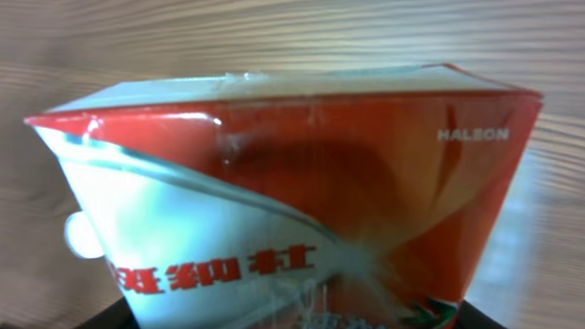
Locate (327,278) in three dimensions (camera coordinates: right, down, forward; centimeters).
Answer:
(0.6, 2.1, 5.6)

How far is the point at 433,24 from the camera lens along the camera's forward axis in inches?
11.14

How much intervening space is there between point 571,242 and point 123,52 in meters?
0.500

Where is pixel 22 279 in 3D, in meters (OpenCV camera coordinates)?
(-0.370, 0.159, 0.411)

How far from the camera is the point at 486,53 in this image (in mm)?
276

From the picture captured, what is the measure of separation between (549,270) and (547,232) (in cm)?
3.7

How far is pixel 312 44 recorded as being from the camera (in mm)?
307

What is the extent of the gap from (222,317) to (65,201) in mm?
430

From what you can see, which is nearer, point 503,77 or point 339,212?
point 339,212

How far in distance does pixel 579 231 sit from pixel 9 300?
683mm

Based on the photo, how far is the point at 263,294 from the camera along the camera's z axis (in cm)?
5.7

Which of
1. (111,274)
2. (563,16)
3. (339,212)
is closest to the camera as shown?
(339,212)

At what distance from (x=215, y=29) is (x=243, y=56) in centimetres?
4.4

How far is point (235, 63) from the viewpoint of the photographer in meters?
0.325

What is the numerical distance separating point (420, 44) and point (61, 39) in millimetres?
414

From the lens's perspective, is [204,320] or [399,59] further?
[399,59]

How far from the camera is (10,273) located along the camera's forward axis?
414 mm

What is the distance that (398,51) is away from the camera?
0.956 ft

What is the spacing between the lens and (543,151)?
10.79 inches

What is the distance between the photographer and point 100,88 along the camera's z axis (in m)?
0.359

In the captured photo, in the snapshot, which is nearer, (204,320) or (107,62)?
(204,320)

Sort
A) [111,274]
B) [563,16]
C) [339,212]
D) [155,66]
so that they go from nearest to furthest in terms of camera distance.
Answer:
[339,212], [563,16], [155,66], [111,274]

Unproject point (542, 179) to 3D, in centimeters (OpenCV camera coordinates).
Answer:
(22.9, 1.4, 27.6)
